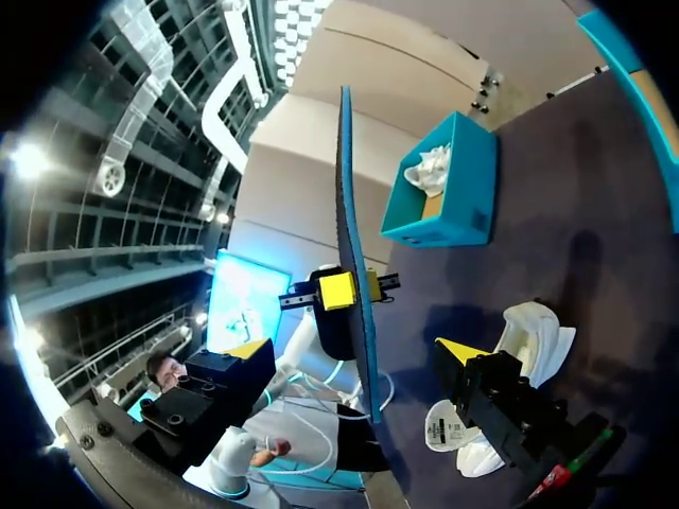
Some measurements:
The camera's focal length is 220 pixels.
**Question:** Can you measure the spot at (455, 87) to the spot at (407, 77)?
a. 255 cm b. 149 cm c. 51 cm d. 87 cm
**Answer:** c

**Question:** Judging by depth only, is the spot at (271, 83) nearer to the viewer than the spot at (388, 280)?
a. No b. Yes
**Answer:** a

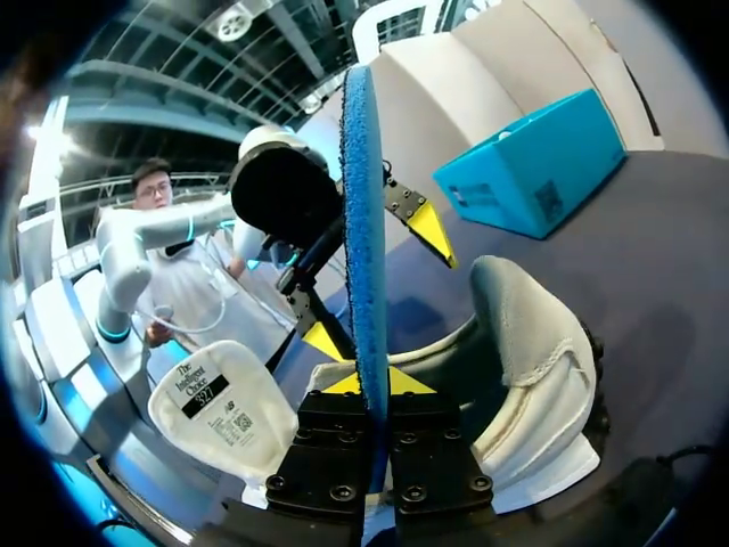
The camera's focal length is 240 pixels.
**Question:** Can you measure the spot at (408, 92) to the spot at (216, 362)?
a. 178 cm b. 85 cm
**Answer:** a

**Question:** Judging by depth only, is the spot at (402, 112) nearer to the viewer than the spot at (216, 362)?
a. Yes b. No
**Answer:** b

